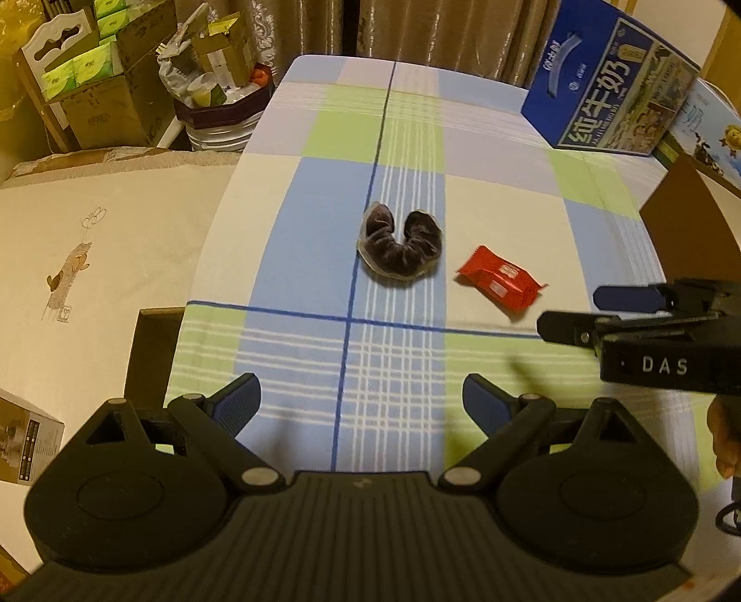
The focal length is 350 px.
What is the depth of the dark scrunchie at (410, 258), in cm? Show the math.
Real size ~ 5.5 cm
Opposite edges: (365, 236), (441, 249)
Size in pixels = sqrt((441 - 365)**2 + (249 - 236)**2) = 77 px
Distance = focal length * real size / size in pixels = 350 * 5.5 / 77 = 25.0 cm
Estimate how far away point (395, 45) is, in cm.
112.5
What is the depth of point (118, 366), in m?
0.467
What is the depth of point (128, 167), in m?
0.706
